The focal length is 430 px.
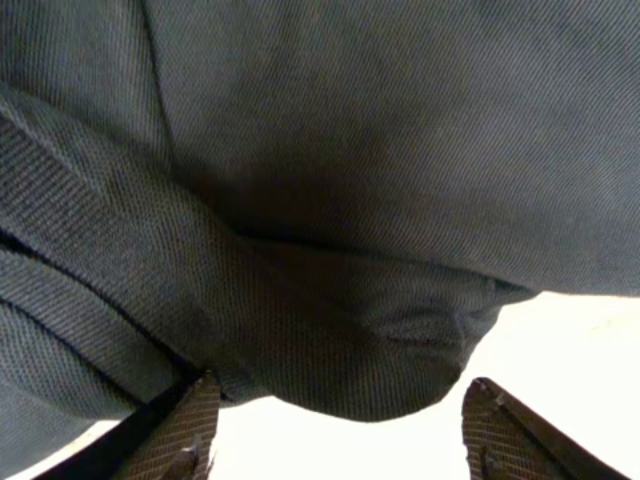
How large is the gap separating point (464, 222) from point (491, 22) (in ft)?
0.147

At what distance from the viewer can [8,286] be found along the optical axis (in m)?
0.090

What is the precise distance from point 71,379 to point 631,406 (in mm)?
164

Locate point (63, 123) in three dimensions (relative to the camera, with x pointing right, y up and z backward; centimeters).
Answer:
(-5.2, 2.4, -9.1)

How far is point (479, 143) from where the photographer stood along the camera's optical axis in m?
0.099

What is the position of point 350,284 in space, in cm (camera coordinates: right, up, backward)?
(0.7, -1.1, -10.4)

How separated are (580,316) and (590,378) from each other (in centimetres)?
2.2

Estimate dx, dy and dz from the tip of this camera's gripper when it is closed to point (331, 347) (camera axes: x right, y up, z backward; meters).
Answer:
(-0.002, 0.010, -0.003)

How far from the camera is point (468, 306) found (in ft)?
0.352

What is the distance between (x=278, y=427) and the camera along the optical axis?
0.441ft

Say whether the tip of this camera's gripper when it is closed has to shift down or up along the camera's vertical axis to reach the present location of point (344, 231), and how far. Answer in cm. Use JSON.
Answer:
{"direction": "up", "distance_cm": 3.6}

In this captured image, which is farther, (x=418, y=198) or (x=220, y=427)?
(x=220, y=427)

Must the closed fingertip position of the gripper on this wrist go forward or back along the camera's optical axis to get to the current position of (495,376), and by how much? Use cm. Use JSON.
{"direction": "forward", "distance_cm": 3.7}

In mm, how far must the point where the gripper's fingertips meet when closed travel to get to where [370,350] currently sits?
12

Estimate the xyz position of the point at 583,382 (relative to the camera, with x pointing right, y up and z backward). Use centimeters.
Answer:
(8.5, -4.6, -13.4)

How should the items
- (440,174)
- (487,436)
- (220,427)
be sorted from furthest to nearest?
1. (220,427)
2. (440,174)
3. (487,436)

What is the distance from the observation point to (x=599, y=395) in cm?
13.5

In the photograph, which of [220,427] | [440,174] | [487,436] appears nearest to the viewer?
[487,436]

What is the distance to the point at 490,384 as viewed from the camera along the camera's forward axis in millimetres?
83

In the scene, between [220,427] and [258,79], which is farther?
[220,427]

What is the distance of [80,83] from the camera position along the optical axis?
9.6 centimetres

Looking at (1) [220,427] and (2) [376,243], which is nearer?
(2) [376,243]

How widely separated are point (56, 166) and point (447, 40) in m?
0.086

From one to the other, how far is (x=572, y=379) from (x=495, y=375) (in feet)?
0.086

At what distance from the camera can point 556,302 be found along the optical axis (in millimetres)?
127

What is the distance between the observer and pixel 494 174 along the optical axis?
100 millimetres

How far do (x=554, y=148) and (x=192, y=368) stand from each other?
99 millimetres
